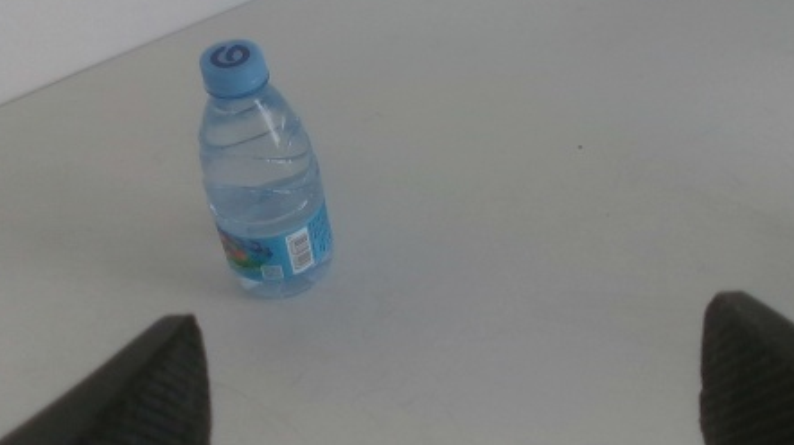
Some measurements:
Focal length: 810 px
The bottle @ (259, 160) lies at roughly 0.421m from the camera.
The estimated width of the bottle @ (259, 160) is 0.060m.
